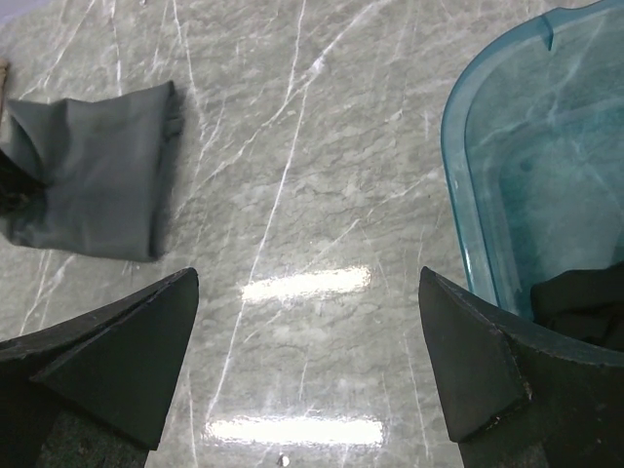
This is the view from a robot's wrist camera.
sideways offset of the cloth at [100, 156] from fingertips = 24.1 cm left.
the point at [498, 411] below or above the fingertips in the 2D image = Below.
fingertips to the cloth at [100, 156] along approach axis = 25.4 cm.
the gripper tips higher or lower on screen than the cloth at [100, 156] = Lower.
